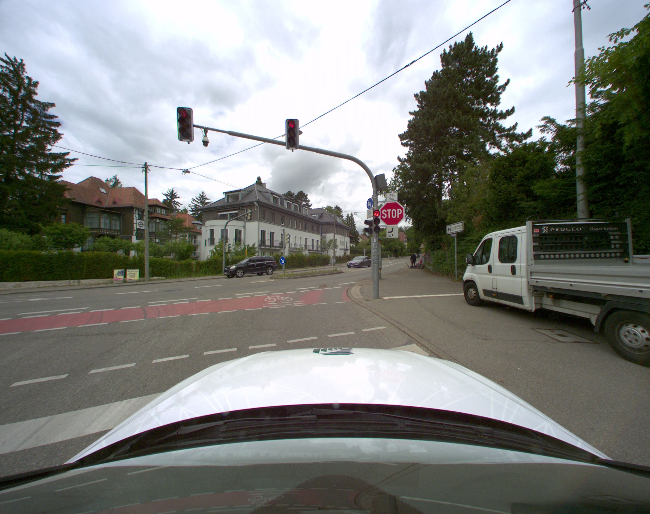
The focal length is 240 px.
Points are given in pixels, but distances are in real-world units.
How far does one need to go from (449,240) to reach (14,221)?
137 feet

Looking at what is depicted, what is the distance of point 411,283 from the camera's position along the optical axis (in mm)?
12800

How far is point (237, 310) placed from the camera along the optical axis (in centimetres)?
699

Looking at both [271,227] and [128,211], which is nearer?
[271,227]

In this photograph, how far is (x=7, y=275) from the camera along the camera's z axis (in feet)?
57.2

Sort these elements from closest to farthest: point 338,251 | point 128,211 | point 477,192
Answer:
point 477,192 < point 128,211 < point 338,251

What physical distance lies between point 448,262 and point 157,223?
162 feet

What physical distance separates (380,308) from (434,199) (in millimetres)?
15419

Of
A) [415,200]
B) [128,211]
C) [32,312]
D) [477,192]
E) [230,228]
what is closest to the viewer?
[32,312]

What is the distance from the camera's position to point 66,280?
1903cm

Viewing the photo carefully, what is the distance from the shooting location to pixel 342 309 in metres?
7.19

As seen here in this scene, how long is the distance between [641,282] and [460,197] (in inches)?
433

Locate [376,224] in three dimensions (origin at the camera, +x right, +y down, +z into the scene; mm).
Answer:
(1664, -1104, 8730)

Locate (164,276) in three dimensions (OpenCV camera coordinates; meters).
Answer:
(-15.27, 1.96, 22.52)

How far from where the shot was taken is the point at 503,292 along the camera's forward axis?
591 centimetres

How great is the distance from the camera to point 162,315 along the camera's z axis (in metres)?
6.61

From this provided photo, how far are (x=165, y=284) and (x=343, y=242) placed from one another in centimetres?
5133

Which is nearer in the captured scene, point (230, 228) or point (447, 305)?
point (447, 305)

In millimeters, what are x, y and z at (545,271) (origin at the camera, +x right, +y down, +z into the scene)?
(4126, 294, 4640)

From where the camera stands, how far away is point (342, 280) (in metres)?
15.6

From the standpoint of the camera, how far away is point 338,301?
331 inches

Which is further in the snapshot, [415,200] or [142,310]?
[415,200]

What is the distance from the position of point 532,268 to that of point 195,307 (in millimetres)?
8785
